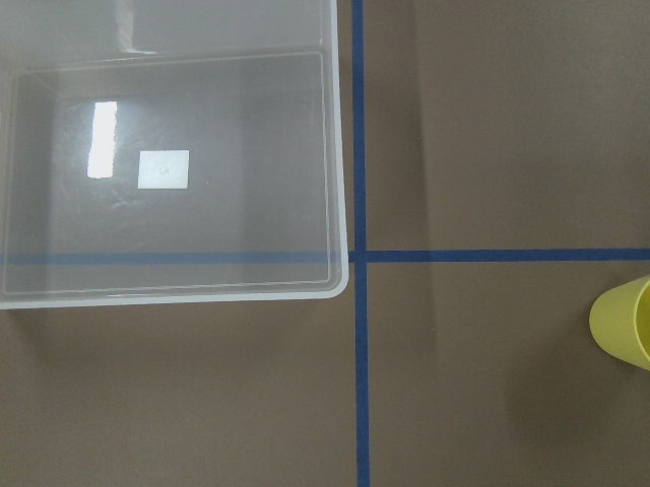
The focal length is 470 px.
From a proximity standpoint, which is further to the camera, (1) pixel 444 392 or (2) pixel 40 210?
(2) pixel 40 210

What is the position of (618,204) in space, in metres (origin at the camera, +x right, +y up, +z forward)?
(0.244, 0.035, 0.394)

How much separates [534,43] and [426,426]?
0.343 metres

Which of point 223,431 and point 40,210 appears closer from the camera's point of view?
point 223,431

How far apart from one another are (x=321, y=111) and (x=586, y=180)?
23.3 centimetres

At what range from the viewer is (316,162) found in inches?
16.23

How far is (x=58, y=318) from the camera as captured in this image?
406 mm

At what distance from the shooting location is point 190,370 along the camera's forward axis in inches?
15.54

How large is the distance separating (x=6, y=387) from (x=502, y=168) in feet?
1.518

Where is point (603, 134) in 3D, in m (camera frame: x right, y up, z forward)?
(0.237, 0.096, 0.402)

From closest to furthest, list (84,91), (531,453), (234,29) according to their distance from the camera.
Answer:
(531,453), (234,29), (84,91)

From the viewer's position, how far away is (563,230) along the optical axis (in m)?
0.394

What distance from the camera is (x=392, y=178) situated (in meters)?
0.407

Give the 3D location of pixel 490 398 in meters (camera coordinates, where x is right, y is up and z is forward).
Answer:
(0.132, -0.122, 0.380)

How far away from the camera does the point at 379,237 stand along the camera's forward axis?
0.401 m

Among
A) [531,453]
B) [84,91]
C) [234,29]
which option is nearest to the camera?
[531,453]

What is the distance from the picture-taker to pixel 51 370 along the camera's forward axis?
1.315 ft

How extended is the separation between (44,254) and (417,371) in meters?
0.337

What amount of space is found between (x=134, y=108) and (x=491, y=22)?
32.9 centimetres

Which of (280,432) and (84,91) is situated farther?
(84,91)

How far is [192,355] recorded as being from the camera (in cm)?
39.6

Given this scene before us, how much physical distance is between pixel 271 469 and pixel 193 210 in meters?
0.226

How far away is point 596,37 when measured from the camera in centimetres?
41.4
